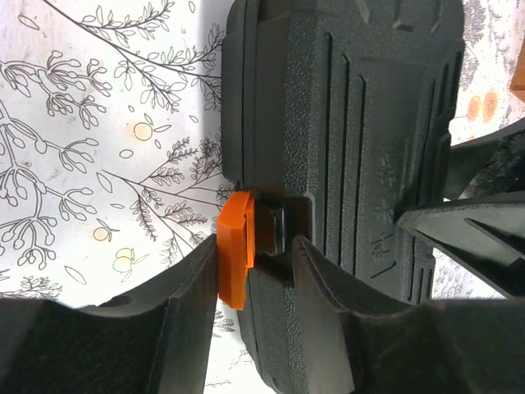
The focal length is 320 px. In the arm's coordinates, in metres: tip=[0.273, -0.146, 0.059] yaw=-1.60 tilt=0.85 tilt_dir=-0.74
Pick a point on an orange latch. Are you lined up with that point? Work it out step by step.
Orange latch: at (235, 222)
Going straight down, the gripper lands at: (256, 241)
Gap right in the image ≈ -0.015 m
Gap up in the image ≈ 0.015 m
Image right, in the arm's axes = (cos(yaw), sin(yaw)) = (cos(-1.60), sin(-1.60)) = (-0.029, -1.000)
Image up, in the arm's axes = (-sin(yaw), cos(yaw)) = (1.000, -0.029)
Move = gap right * image right + gap up * image up = -0.015 * (-0.029, -1.000) + 0.015 * (1.000, -0.029) = (0.015, 0.015) m
Target = tip + move = (0.273, -0.146) + (0.015, 0.015) = (0.288, -0.131) m
Length of the move = sqrt(0.015^2 + 0.015^2) = 0.021 m
Lined up (within 0.02 m)? 0.021 >= 0.02, so no
